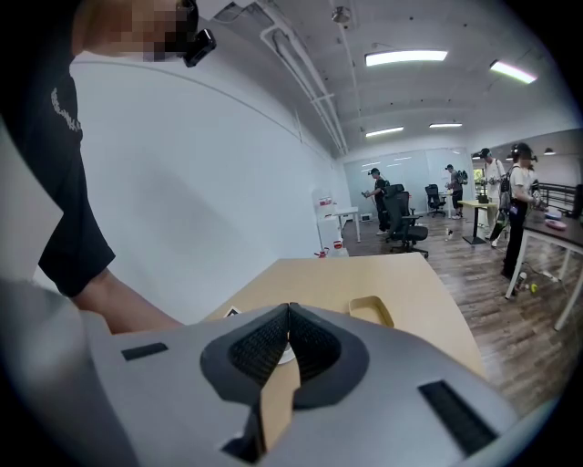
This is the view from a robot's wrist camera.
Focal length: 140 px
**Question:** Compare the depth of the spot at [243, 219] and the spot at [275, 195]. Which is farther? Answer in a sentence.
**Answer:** The farther one is the spot at [275, 195].

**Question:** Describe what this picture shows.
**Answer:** A wide-angle gripper view over a light wooden table with a shallow tan tray on it, with someone in a dark top at the left and several people wearing headgear standing around a workspace with desks and office chairs.

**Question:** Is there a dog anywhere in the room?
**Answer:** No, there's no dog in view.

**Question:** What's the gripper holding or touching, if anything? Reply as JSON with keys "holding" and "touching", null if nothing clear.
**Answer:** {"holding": null, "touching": null}

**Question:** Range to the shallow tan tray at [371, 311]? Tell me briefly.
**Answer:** Approximately 386 mm.

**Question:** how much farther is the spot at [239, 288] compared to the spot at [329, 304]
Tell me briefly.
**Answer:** by 234 mm

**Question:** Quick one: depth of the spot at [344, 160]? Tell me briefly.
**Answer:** 4181 mm from the camera.

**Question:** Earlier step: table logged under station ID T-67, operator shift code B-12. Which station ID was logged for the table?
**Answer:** Station T-67

